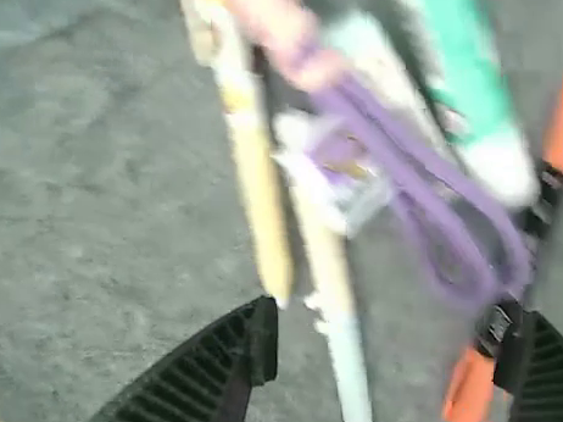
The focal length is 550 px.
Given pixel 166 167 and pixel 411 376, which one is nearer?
pixel 166 167

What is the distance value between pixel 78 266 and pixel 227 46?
10.3 cm

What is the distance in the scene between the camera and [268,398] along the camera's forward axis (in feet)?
0.76

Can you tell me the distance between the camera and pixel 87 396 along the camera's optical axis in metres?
0.24

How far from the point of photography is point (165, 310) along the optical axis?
21.7 centimetres

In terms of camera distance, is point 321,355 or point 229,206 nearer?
point 229,206

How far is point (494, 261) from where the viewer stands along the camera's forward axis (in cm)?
19.1

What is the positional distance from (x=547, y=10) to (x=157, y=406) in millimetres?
153

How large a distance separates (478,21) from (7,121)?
15.3cm

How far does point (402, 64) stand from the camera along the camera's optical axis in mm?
171

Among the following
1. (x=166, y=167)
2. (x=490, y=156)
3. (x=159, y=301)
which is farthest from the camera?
(x=159, y=301)

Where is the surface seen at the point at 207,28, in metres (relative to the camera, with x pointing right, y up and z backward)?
(-0.022, 0.054, -0.167)

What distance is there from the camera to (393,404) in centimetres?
22.6

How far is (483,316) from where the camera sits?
0.20 meters

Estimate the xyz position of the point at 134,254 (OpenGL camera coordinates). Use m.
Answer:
(-0.054, -0.016, -0.208)

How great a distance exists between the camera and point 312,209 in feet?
0.61

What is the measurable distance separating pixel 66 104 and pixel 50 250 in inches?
2.24

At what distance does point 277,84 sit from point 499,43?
70mm

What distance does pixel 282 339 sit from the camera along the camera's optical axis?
21.8 cm

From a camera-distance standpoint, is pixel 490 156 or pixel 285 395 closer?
pixel 490 156

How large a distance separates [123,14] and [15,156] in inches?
2.51

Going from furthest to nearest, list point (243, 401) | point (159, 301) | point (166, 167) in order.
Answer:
point (159, 301) > point (166, 167) > point (243, 401)

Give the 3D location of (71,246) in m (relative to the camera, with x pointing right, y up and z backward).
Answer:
(-0.077, -0.013, -0.209)
